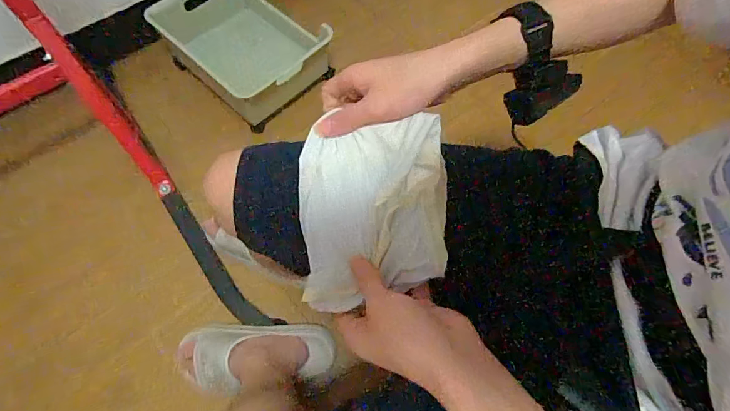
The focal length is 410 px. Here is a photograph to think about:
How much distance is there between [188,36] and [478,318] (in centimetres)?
101.4

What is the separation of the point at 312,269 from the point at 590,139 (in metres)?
0.306

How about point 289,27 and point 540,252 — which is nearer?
point 540,252

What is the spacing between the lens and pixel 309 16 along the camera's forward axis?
1.264 metres

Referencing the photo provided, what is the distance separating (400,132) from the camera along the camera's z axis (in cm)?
36.4

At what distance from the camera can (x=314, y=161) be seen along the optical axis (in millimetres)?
364

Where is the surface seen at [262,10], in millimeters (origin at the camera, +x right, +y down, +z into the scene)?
(-281, -534, 1124)

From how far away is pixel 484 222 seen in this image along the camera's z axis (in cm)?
37.6

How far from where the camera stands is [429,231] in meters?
0.343

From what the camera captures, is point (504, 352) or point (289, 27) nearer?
point (504, 352)

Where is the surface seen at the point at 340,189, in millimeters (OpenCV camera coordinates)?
(-22, -14, 359)

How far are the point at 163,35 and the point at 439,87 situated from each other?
35.73 inches

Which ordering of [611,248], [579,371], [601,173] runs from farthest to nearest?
[601,173], [611,248], [579,371]

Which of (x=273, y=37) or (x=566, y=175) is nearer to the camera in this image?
(x=566, y=175)

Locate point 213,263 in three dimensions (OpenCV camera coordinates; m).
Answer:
(-0.305, 0.117, 0.822)

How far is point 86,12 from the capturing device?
3.097 feet

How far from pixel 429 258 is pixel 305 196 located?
0.121 m

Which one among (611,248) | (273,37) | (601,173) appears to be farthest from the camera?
(273,37)

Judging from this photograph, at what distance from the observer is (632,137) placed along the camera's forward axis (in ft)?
1.273

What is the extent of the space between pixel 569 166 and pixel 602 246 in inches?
3.93

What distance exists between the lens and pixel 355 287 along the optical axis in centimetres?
34.5

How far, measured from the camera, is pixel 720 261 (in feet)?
0.778

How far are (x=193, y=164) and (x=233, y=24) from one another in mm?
396
